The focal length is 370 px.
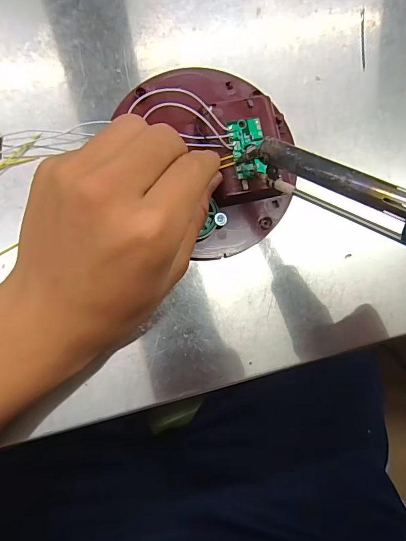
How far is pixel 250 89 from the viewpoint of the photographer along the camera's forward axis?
0.805 ft

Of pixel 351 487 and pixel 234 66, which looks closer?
pixel 234 66

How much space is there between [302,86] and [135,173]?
0.165m

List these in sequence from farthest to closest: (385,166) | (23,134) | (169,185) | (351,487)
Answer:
(351,487), (385,166), (23,134), (169,185)

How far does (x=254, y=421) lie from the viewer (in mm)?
340

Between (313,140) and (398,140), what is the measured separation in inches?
2.46

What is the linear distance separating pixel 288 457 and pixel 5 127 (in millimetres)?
336

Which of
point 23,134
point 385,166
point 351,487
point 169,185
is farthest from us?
point 351,487

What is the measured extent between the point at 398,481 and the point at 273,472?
1.174ft

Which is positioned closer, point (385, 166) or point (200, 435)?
point (385, 166)

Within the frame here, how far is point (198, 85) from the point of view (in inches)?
9.47

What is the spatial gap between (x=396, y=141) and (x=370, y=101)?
1.35 inches

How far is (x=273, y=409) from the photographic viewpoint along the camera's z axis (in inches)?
13.32

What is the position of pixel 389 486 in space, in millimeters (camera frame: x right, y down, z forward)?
(202, 234, 382)

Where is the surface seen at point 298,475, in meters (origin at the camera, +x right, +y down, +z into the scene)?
(0.085, 0.183, 0.318)

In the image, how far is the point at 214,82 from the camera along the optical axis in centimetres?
24.4

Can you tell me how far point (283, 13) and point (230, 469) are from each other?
0.369 m

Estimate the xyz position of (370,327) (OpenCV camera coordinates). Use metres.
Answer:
(0.125, 0.043, 0.270)

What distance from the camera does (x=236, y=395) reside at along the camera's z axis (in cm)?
35.0

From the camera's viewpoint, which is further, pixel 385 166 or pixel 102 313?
pixel 385 166

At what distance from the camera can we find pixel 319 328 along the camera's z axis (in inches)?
11.88

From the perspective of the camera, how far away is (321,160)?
0.570 ft

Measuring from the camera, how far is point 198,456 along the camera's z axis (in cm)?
33.7
